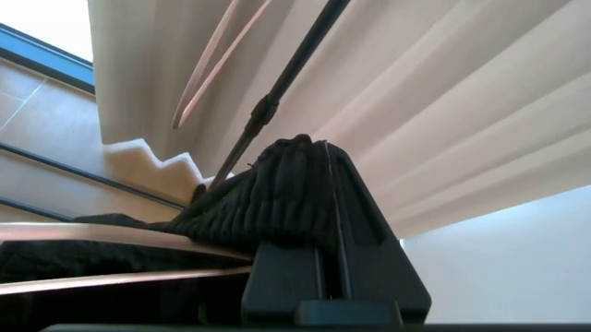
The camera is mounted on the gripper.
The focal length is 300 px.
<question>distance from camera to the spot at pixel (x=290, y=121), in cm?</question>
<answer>approximately 85.5 cm</answer>
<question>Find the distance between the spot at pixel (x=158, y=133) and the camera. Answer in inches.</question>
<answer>approximately 39.9 in</answer>
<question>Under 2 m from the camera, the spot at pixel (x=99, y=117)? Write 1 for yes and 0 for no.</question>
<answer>1</answer>
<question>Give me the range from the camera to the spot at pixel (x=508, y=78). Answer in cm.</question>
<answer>approximately 60.4 cm</answer>
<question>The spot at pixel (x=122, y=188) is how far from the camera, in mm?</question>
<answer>approximately 1041 mm</answer>
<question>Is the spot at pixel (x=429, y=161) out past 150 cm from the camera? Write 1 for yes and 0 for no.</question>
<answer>0</answer>
